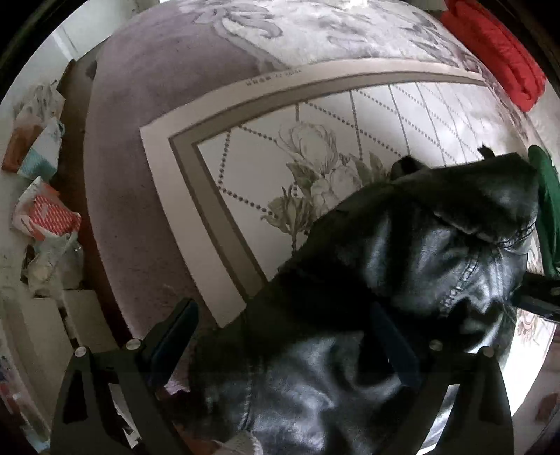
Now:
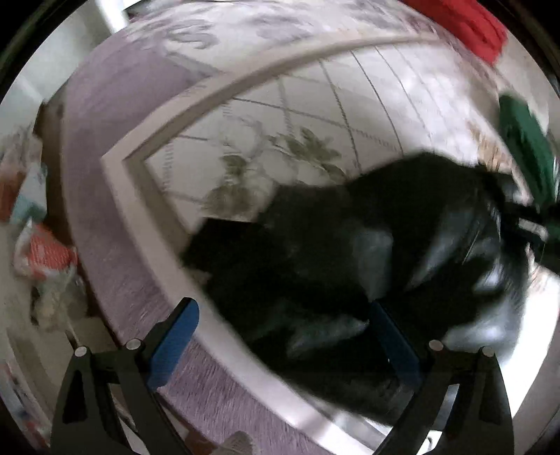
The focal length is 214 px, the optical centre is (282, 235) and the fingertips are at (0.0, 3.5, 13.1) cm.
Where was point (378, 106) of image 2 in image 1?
[436, 146]
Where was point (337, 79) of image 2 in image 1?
[404, 110]
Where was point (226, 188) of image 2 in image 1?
[293, 200]
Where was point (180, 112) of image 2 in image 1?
[243, 101]
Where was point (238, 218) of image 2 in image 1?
[303, 236]
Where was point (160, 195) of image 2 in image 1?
[214, 189]
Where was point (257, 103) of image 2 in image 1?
[329, 114]
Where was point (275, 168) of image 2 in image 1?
[345, 191]
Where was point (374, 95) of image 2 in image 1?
[433, 133]
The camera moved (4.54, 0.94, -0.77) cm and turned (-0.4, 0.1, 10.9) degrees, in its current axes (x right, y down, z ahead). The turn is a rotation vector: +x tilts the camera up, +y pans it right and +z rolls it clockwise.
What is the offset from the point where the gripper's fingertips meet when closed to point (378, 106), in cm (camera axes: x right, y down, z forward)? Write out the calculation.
In image 1: (436, 146)
Lens distortion: too large to triangulate
Depth by eye ≈ 18.5 cm
Right of the camera ≈ 10.5 cm
Down from the camera ≈ -14.1 cm
From the fingertips = (right, down, depth) - fingertips = (10.5, -14.1, 18.5) - (0.0, 3.5, 13.1) = (10.5, -17.6, 5.4) cm
Would the fingertips close on that exact spot? no
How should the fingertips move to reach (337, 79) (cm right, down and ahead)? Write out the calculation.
In image 1: (404, 110)
Lens distortion: too large to triangulate
Depth by eye ≈ 18.9 cm
Right of the camera ≈ 6.3 cm
Down from the camera ≈ -17.7 cm
From the fingertips = (right, down, depth) - fingertips = (6.3, -17.7, 18.9) - (0.0, 3.5, 13.1) = (6.3, -21.2, 5.8) cm
Would the fingertips close on that exact spot? no
